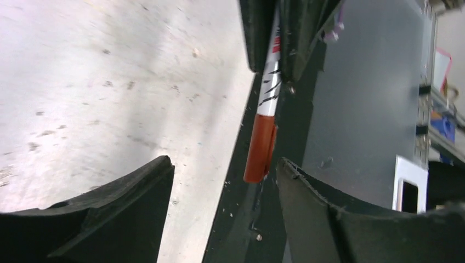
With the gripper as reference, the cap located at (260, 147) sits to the right.
